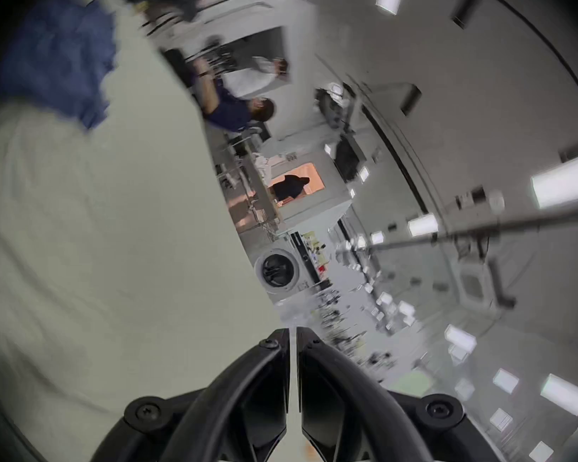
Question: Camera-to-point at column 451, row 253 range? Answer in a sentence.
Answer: That's 533 centimeters.

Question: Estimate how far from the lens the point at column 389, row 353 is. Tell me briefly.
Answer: Depth: 395 centimeters.

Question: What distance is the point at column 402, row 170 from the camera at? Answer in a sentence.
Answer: I'd estimate 423 centimeters.

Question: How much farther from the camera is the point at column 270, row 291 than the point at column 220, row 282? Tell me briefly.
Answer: By about 146 centimeters.

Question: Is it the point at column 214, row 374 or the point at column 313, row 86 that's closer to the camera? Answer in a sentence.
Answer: It looks like the point at column 214, row 374 is nearer.

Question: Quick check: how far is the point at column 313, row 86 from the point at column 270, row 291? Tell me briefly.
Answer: Around 603 centimeters.

